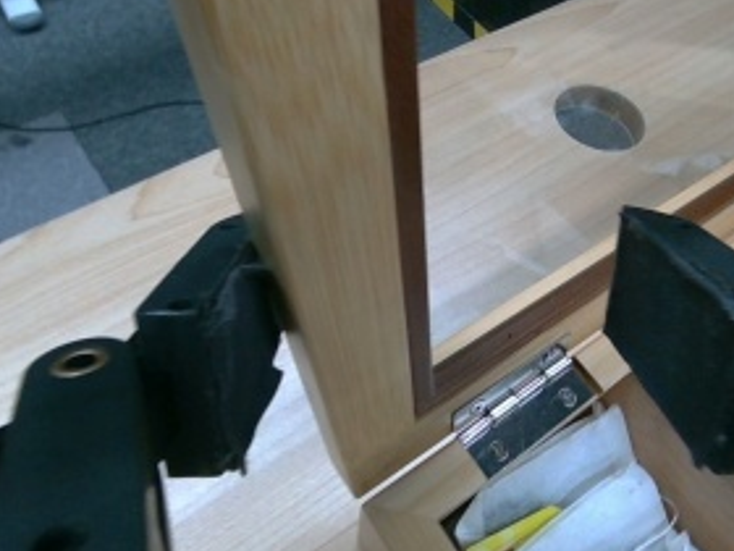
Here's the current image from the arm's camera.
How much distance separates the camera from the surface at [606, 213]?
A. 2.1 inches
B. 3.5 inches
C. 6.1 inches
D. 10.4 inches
D
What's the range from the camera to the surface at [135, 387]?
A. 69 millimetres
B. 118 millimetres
A
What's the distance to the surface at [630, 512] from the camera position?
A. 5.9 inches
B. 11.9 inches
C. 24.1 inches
A
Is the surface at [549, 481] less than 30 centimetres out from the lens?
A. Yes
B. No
A
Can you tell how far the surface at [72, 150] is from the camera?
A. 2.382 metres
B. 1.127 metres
B
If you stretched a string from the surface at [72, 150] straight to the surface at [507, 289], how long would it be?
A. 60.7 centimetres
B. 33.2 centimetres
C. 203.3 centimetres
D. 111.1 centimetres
D
